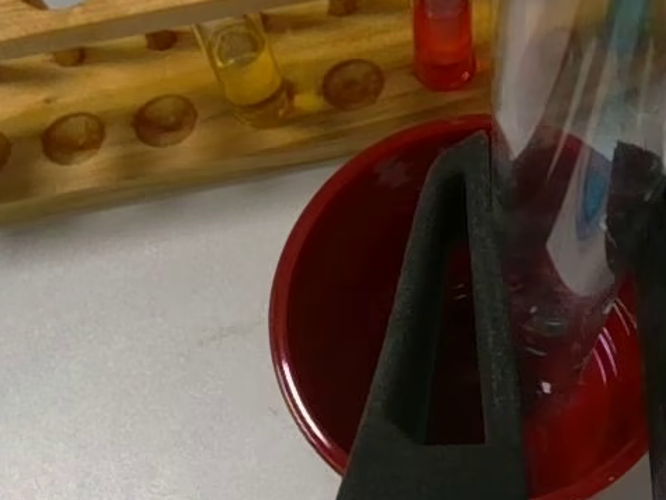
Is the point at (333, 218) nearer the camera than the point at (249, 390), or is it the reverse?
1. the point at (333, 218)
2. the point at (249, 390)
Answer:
1. the point at (333, 218)
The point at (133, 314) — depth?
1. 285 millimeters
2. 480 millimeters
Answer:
1. 285 millimeters
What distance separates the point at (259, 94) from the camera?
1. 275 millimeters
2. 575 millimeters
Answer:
1. 275 millimeters
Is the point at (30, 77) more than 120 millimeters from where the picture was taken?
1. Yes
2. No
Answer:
1. Yes
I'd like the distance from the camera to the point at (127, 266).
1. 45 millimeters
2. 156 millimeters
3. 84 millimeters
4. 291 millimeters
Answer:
4. 291 millimeters
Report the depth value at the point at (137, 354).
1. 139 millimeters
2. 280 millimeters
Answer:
2. 280 millimeters
